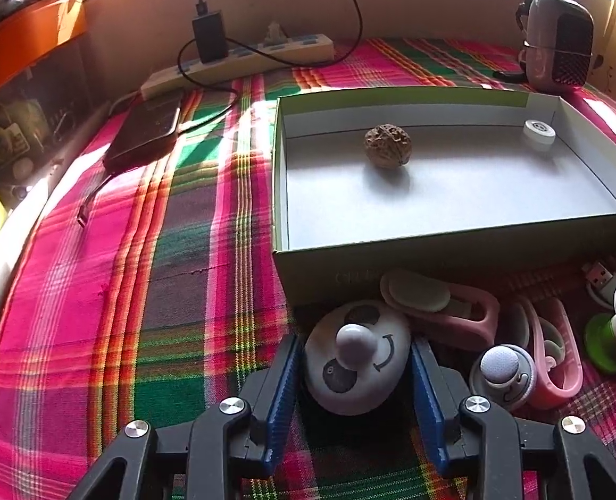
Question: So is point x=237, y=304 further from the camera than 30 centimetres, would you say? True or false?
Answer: False

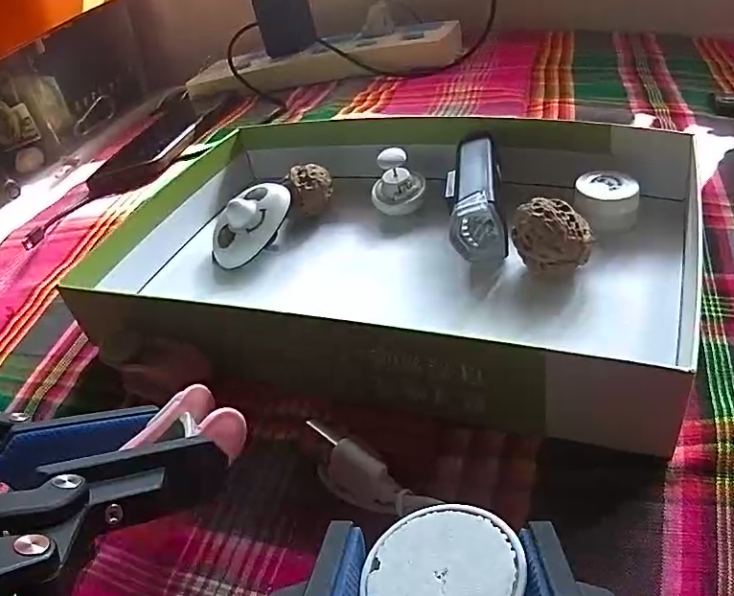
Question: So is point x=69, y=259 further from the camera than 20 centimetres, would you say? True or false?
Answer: True

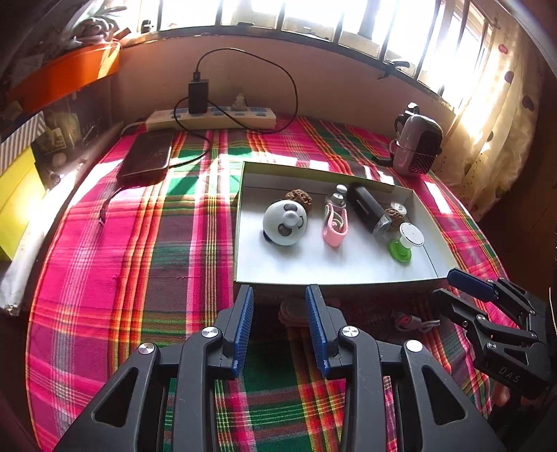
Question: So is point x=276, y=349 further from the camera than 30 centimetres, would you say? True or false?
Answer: False

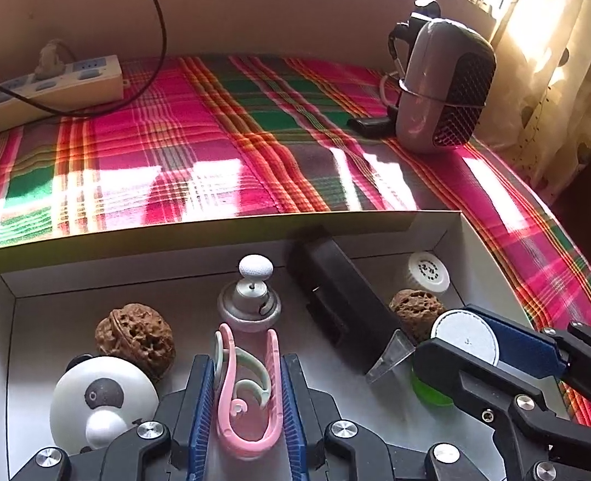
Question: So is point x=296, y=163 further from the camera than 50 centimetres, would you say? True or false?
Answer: False

